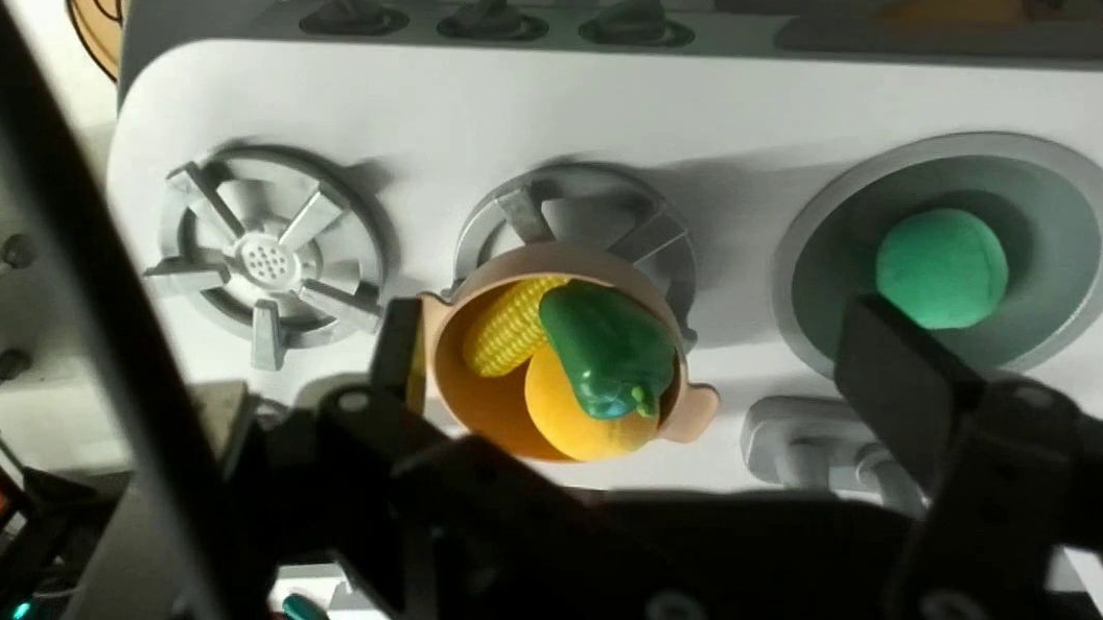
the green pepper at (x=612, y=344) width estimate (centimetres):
4.4
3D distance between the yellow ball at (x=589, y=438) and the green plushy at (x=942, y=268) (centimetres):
19.9
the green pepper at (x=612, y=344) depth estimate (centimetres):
31.0
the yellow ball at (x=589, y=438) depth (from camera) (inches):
13.9
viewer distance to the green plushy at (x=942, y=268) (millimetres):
385
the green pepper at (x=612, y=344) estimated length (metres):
0.062
